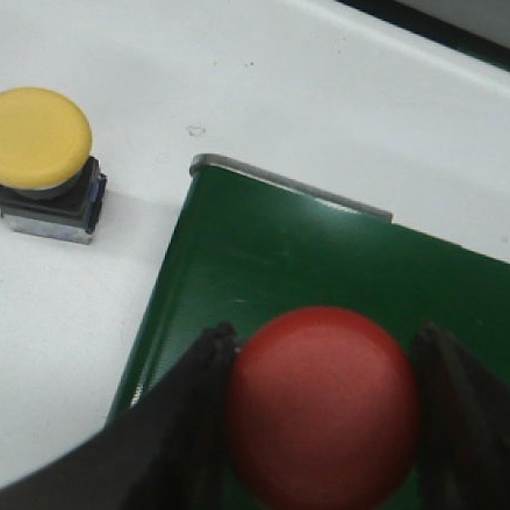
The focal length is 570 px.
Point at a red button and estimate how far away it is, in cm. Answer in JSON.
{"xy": [323, 412], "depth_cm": 10.5}
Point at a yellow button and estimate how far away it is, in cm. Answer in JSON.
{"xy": [31, 135], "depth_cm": 19.7}
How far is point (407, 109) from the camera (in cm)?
33.7
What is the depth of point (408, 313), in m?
0.218
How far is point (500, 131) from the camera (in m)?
0.351
